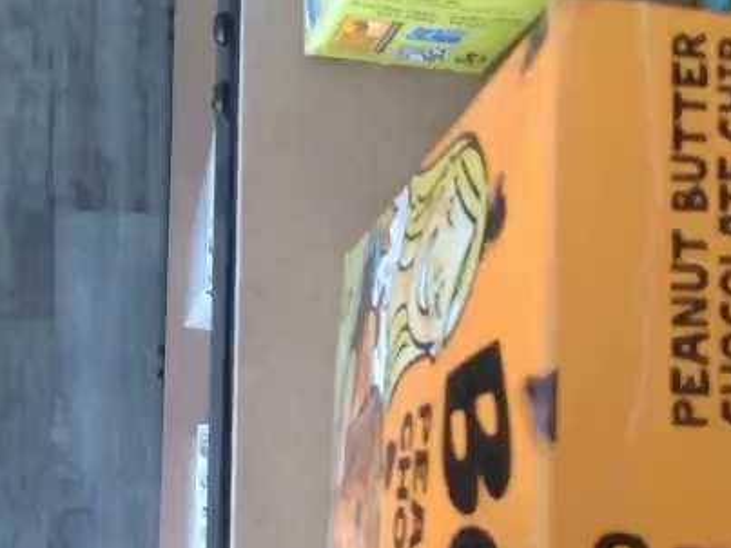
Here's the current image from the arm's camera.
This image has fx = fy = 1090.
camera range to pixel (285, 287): 271 mm.
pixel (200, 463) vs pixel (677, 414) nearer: Pixel (677, 414).
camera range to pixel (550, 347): 123 mm.
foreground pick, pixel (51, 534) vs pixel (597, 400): Pixel (597, 400).
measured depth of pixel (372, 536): 194 mm.
